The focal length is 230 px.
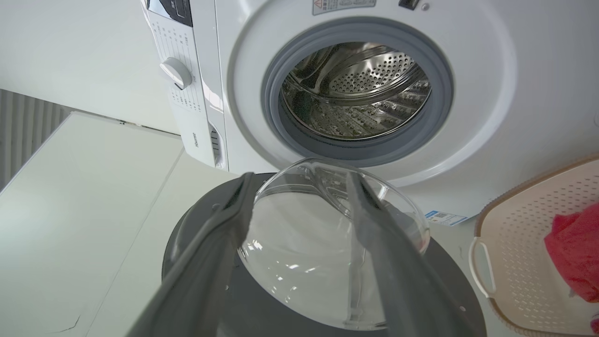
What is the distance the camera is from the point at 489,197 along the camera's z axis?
55.7 centimetres

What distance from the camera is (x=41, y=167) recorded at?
1.19 metres

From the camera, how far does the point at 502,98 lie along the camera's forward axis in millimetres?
356

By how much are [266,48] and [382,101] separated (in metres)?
0.55

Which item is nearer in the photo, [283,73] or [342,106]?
[283,73]

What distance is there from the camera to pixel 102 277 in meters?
0.94

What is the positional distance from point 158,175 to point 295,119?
1024mm

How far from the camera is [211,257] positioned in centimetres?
7.0

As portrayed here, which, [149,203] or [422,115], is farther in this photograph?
[149,203]

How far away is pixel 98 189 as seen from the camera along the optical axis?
3.838ft

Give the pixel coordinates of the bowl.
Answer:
[317,261]

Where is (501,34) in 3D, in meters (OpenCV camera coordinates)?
(0.262, -0.169, 0.283)

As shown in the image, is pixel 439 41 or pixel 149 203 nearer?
pixel 439 41

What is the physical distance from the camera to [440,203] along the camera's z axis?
615 millimetres

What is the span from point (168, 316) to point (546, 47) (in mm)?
457

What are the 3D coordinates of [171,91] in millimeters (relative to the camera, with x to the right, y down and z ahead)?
(-257, -153, 469)

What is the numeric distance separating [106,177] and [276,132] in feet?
3.92

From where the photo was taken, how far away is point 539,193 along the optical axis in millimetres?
410
